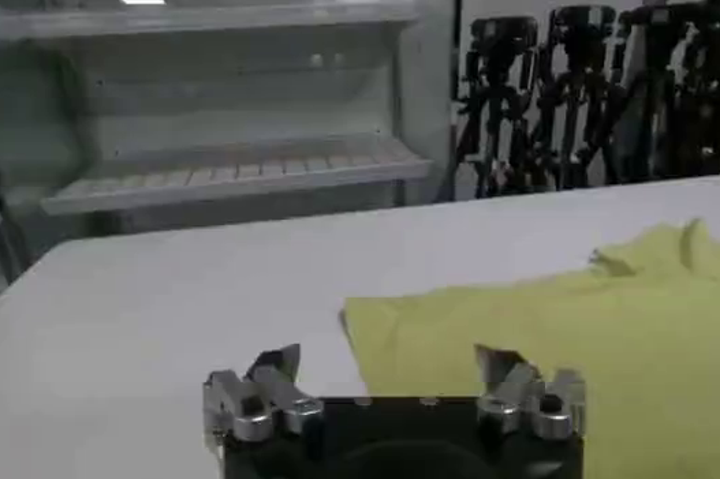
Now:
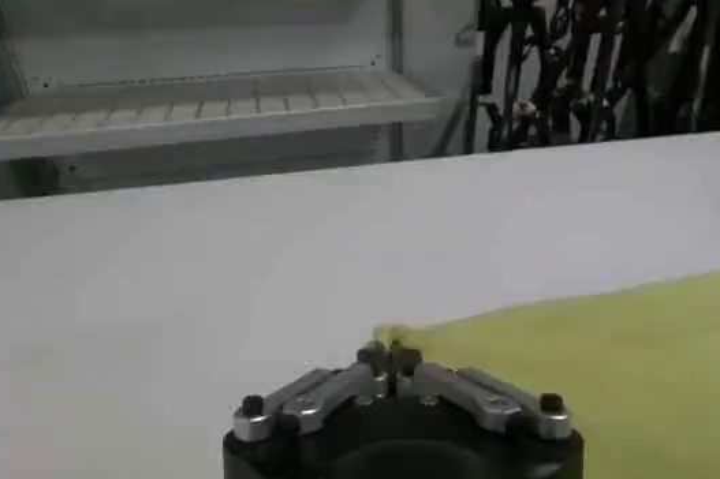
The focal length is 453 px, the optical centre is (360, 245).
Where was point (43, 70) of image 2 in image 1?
[116, 142]
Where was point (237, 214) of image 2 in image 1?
[274, 242]
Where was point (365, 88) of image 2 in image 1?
[370, 152]
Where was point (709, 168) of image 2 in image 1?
[594, 210]
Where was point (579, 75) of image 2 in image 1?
[549, 139]
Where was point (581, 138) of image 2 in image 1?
[555, 190]
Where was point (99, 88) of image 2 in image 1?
[157, 154]
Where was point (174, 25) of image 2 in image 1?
[218, 105]
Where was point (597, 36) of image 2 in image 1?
[563, 107]
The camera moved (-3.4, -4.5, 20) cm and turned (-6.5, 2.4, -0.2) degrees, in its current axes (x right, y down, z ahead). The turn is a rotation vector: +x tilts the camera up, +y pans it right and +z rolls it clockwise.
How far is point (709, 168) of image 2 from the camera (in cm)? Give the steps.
In image 1: (594, 210)
Lens distortion: small
Without the rotation = (594, 210) rotated by (6.5, -2.4, 0.2) degrees = (574, 160)
Shift in x = 574 - 709 = -135 px
Pixels from centre = 574 - 360 = 214 px
Depth = (focal length · move right - pixels from centre · move ahead) / shift = (453 · (-3.4) - 214 · 20) / (-135) = (-1540.2 - 4280) / (-135) = -5820.2 / (-135) = 43.1 cm
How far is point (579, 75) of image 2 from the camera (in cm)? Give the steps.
In image 1: (549, 139)
Lens distortion: small
Without the rotation = (549, 139) rotated by (6.5, -2.4, 0.2) degrees = (533, 86)
Shift in x = 533 - 579 = -46 px
Pixels from centre = 533 - 360 = 173 px
Depth = (focal length · move right - pixels from centre · move ahead) / shift = (453 · (-3.4) - 173 · 20) / (-46) = (-1540.2 - 3460) / (-46) = -5000.2 / (-46) = 108.7 cm
